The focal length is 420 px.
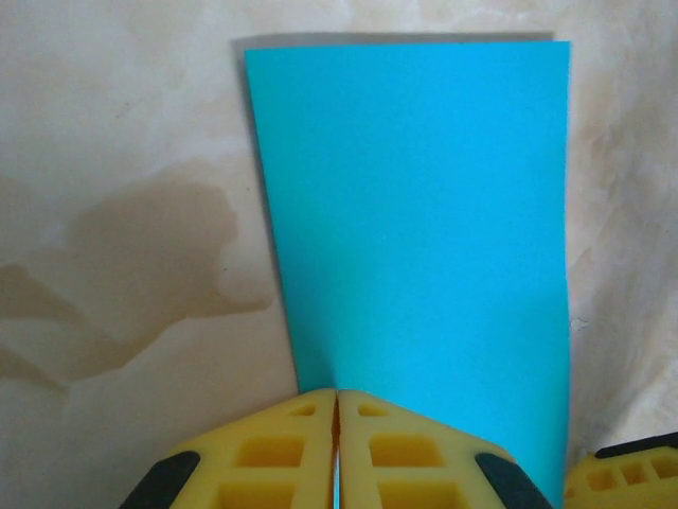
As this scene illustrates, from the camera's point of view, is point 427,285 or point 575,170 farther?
point 575,170

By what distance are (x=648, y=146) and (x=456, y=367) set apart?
13.3 cm

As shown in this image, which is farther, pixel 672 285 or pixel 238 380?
pixel 672 285

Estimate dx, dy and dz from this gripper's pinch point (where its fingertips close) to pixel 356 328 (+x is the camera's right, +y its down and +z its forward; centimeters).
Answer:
(0.5, -1.8, 0.1)

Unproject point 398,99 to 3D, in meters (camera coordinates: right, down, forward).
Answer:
(0.014, -0.034, 0.089)

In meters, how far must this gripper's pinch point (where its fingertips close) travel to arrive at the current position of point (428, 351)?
0.032

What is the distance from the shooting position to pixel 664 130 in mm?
177

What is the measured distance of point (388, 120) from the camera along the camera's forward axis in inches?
3.48

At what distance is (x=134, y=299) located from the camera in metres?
0.066

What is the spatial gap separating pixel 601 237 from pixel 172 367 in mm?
161

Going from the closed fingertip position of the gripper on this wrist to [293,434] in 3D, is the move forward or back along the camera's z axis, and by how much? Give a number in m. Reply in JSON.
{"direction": "back", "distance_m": 0.023}

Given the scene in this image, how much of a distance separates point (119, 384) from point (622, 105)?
0.592 ft

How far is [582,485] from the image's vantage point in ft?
0.549

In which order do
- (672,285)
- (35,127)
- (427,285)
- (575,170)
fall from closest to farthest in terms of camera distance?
(35,127) < (427,285) < (575,170) < (672,285)

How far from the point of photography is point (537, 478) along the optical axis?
0.158 metres

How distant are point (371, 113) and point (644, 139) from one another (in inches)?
5.71

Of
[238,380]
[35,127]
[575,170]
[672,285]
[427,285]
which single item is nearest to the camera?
[35,127]

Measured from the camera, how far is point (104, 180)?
61mm

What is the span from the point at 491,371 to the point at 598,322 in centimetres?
7.6

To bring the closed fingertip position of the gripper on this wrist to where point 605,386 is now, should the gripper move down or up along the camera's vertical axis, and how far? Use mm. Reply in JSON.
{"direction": "down", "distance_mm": 25}

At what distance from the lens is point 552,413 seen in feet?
0.522

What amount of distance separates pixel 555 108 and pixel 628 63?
0.173 ft

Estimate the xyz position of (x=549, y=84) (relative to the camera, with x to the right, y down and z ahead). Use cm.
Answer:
(6.3, -5.0, 11.9)

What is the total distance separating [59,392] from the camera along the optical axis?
62mm

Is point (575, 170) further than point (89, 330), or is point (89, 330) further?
point (575, 170)

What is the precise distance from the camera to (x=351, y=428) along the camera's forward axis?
0.071 m

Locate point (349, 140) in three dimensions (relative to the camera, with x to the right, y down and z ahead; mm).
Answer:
(3, -24, 83)
